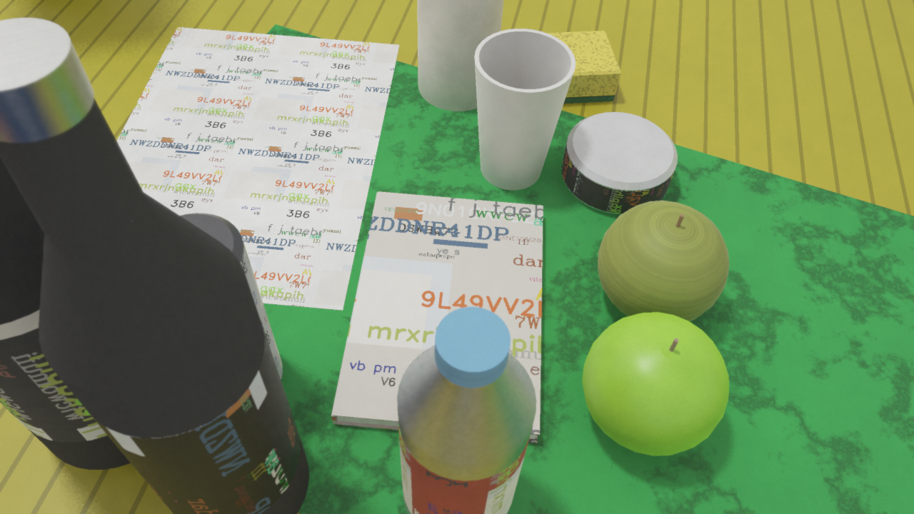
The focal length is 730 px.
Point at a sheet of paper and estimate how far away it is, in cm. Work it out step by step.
Pixel: (268, 148)
Edge pixels: (123, 129), (369, 182)
Size in pixels = √((369 − 123)² + (182 − 129)²) = 252 px
Real size ≈ 21.2 cm
Depth = focal length × real size / size in pixels = 730 × 21.2 / 252 = 61.4 cm
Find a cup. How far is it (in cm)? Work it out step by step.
Pixel: (519, 111)
Edge pixels: (525, 28), (525, 188)
Size in pixels = 188 − 28 = 160 px
Real size ≈ 11.8 cm
Depth = focal length × real size / size in pixels = 730 × 11.8 / 160 = 53.8 cm
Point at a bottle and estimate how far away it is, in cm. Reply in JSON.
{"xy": [142, 301], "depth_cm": 23.9}
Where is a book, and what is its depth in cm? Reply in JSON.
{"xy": [430, 281], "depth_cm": 50.0}
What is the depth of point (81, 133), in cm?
19.8
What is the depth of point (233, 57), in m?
0.659
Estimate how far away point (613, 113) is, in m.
0.578
